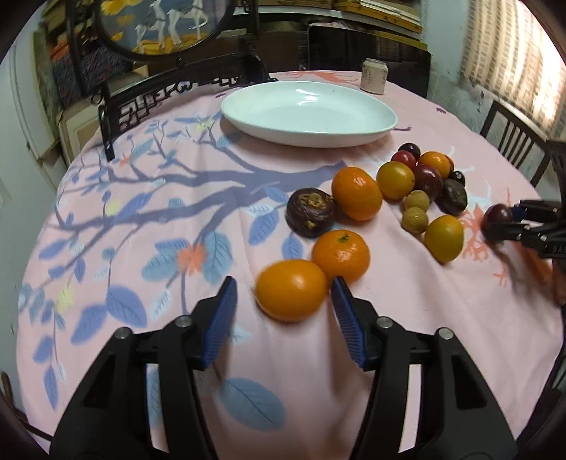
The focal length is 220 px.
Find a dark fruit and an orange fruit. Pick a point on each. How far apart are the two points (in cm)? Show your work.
Dark fruit: at (309, 216), depth ≈ 15.6 cm
Orange fruit: at (356, 194), depth ≈ 15.1 cm
Gap across the image ≈ 3.8 cm
Depth gap = 15.6 − 15.1 = 0.5 cm
Straight-line distance = √(gap across the image² + depth gap²) = √(3.8² + 0.5²) = 3.8 cm
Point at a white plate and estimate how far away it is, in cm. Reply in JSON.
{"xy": [301, 114], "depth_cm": 31.1}
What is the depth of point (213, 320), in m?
0.080
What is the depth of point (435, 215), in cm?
17.9
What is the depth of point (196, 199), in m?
0.191
